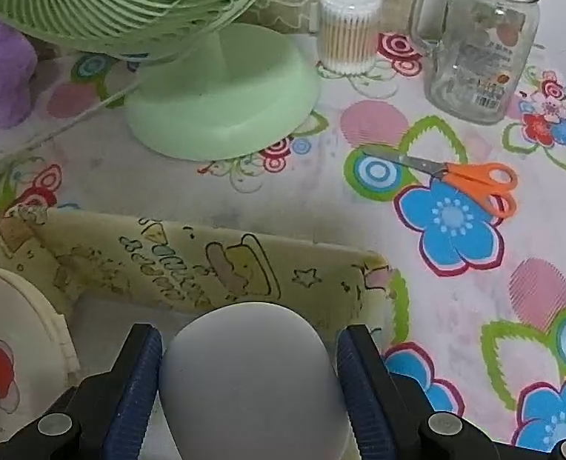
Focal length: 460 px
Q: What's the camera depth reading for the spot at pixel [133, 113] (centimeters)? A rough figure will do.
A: Looks like 38 centimetres.
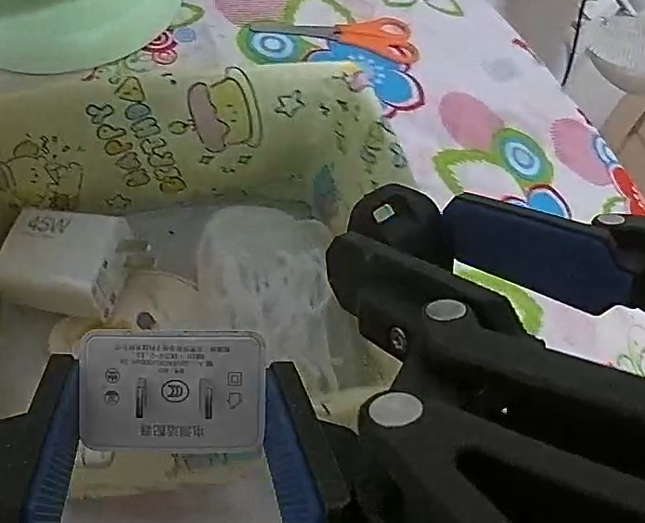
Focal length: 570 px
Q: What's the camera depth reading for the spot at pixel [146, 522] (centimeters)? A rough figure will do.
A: Looks like 23 centimetres.
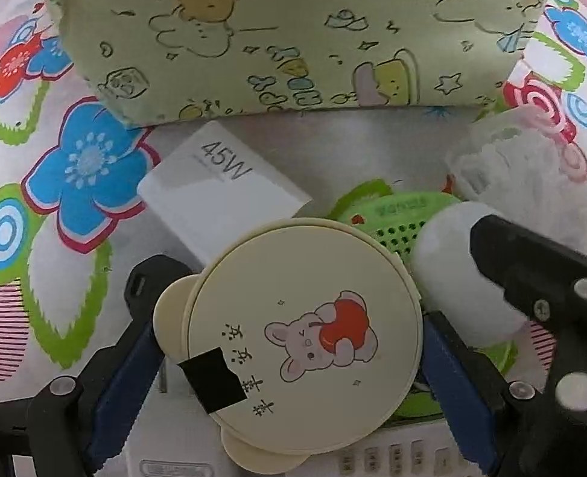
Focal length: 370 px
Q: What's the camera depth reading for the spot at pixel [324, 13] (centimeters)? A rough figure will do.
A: Looks like 11 centimetres.
